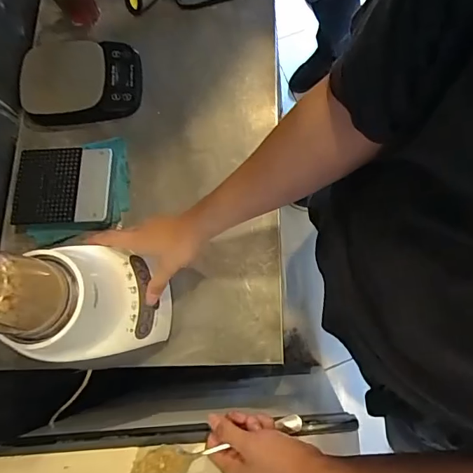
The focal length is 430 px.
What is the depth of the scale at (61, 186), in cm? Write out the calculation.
Edge pixels: (14, 186), (111, 186)
Real size ≈ 15.6 cm
Size in the image = 111 - 14 = 97 px
Distance from the camera = focal length × real size / size in the image = 430 × 15.6 / 97 = 69.2 cm
